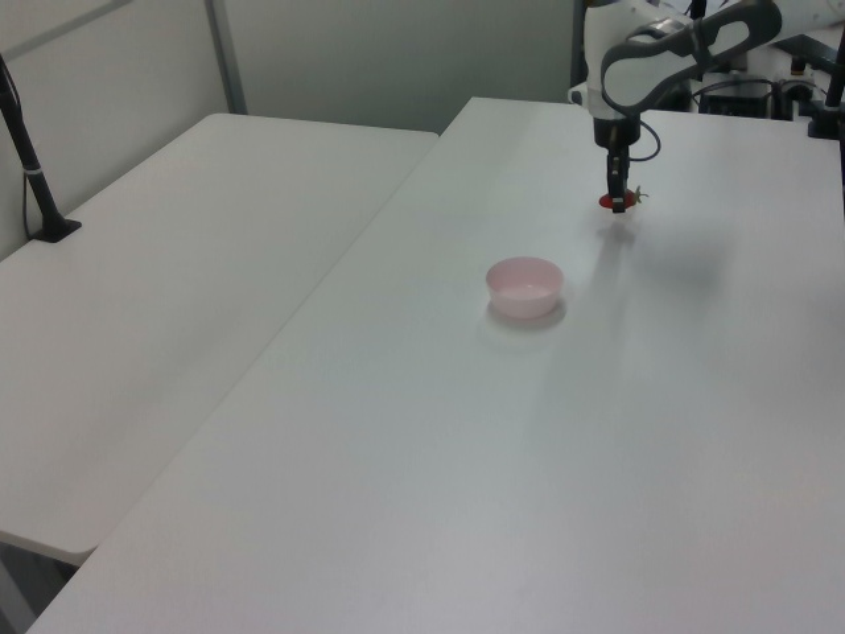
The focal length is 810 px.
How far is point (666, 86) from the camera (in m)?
1.095
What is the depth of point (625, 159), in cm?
133.0
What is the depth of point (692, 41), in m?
1.042
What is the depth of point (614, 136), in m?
1.290
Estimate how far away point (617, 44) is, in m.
1.194
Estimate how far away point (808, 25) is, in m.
0.991
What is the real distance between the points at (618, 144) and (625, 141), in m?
0.011
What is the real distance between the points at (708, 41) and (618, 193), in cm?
34.4
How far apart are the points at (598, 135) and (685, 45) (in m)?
0.271
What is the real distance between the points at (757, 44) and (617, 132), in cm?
30.4
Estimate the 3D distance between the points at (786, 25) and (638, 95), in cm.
20.1
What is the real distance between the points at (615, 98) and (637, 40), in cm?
8.2
